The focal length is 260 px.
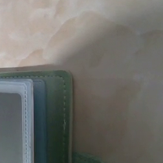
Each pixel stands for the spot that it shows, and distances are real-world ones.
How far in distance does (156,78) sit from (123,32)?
2.4 cm

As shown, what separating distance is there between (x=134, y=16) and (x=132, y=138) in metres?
0.053

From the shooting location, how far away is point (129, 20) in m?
0.117

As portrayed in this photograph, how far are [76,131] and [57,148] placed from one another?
0.042 feet

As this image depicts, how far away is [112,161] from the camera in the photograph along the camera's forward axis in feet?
0.403

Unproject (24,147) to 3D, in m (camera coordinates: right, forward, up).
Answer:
(-0.030, 0.129, -0.035)

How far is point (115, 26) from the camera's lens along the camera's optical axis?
0.120 metres

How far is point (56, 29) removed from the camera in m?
0.134

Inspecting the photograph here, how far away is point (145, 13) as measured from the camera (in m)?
0.114

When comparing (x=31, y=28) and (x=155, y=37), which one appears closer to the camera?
(x=155, y=37)

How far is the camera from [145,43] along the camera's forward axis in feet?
0.376

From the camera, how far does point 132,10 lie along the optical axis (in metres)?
0.117

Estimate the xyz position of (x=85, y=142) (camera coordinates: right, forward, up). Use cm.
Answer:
(0.2, 12.9, -3.1)

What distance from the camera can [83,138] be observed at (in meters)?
0.129

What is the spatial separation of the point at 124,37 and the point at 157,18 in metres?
0.015

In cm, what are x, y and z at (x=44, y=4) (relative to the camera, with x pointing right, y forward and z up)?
(-2.0, 13.7, 4.0)

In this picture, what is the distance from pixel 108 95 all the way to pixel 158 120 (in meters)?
0.024

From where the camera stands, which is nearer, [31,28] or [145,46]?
[145,46]

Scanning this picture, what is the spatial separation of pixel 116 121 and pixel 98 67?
2.7 cm

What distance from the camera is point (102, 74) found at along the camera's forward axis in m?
0.124
